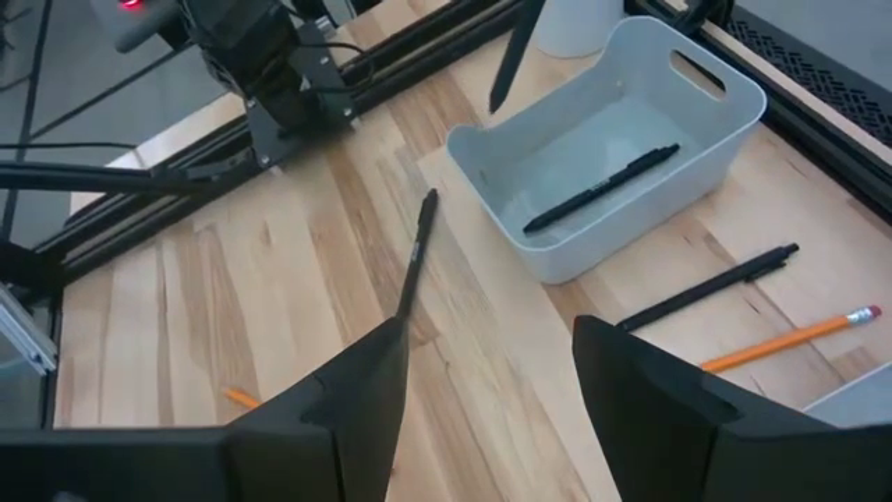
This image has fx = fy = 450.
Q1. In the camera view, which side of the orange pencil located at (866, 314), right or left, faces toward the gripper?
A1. left

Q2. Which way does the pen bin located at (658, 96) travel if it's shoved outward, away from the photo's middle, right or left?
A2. right

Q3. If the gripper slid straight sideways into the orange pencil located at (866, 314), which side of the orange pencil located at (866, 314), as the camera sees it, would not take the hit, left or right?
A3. right

